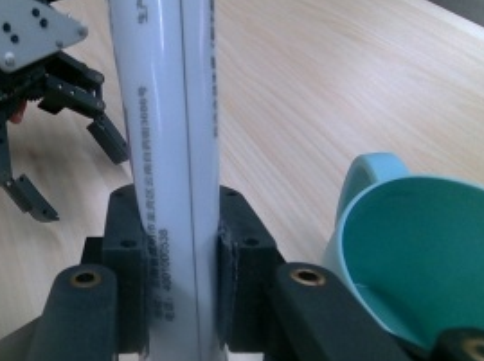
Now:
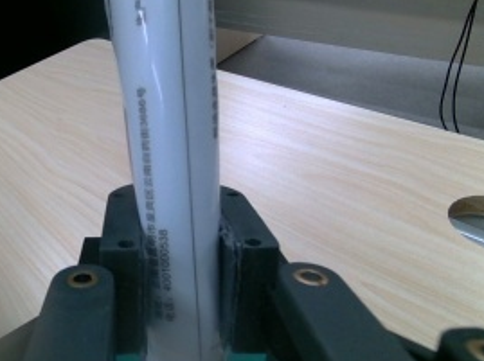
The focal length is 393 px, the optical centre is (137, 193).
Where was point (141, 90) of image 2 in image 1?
moved
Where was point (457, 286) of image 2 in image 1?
out of view
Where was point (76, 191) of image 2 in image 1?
[267, 95]
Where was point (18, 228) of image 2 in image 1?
hidden
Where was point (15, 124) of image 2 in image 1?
hidden
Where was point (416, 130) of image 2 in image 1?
out of view
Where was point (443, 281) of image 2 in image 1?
out of view
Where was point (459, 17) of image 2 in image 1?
out of view
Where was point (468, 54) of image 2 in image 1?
out of view
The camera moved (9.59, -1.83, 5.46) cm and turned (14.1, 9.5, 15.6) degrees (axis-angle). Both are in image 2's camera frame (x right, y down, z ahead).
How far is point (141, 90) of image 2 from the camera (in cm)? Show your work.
In image 1: it moved, so can't triangulate
Depth ≈ 7.5 cm
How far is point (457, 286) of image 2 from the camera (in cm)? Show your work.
In image 1: out of view, so can't triangulate
Depth ≈ 21.5 cm
